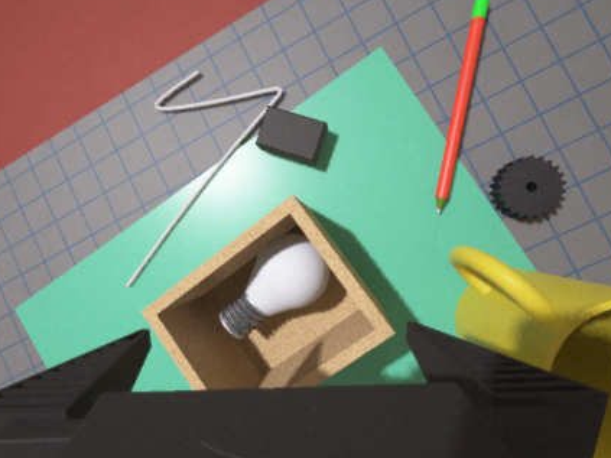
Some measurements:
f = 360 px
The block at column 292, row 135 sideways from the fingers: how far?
right: 1.1 centimeters

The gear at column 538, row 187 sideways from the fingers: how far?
right: 16.4 centimeters

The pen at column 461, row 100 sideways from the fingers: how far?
right: 12.2 centimeters

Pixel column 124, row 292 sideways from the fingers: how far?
left: 12.3 centimeters

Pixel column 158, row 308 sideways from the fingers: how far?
left: 6.8 centimeters

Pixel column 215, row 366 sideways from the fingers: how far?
left: 3.9 centimeters

